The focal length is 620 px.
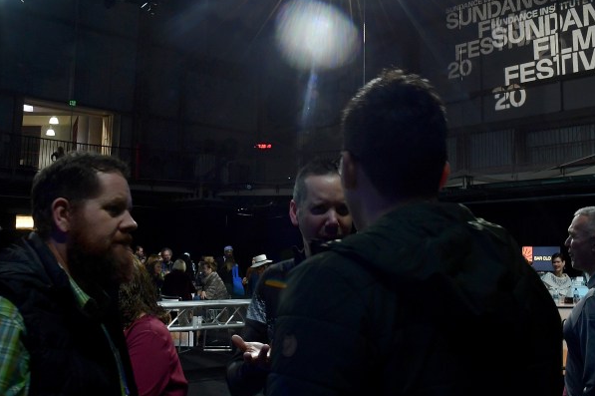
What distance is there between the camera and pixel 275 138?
21.7 meters

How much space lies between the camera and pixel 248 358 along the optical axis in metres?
1.73

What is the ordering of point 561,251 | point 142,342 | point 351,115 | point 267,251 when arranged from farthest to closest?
point 267,251, point 561,251, point 142,342, point 351,115

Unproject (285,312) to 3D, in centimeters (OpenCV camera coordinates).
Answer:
(-2, 18, 98)

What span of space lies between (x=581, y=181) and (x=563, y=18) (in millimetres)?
4326

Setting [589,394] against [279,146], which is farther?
[279,146]

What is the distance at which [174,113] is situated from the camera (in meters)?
20.0

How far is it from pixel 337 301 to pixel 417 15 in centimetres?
1827

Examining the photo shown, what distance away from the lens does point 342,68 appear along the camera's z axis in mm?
19976

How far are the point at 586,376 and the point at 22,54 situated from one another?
17486 mm

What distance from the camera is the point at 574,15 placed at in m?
14.6

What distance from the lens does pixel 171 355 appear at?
94.6 inches

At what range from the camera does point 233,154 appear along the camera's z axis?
19188 millimetres

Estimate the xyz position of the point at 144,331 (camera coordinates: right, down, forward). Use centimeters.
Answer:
(-58, 51, 240)

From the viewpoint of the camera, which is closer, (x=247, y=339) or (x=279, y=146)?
(x=247, y=339)

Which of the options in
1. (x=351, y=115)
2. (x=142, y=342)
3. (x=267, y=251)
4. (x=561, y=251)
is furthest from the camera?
(x=267, y=251)

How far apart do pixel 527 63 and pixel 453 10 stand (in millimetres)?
2821

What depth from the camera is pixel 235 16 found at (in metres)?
21.1

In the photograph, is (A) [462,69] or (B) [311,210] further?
(A) [462,69]

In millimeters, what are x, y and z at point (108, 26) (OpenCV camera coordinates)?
(-5808, -5257, 18758)

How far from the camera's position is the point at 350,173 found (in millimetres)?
1158

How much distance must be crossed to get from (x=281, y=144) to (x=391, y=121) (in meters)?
19.7

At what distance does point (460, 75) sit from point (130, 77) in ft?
32.9
